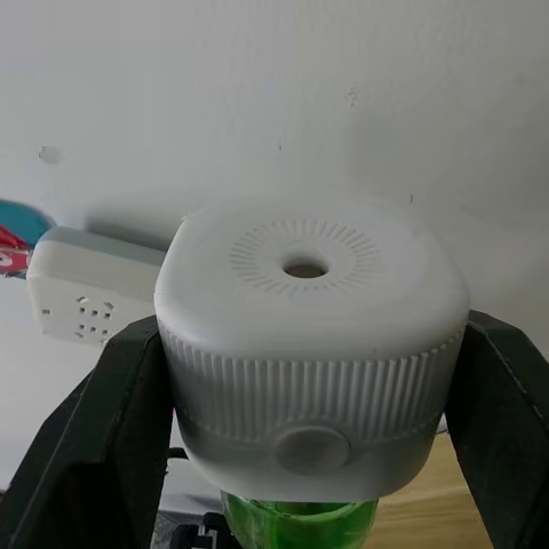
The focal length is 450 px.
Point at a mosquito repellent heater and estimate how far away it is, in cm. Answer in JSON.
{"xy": [310, 344], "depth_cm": 6.8}
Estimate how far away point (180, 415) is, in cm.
8.3
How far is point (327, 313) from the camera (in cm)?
7.1
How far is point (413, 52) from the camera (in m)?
0.147
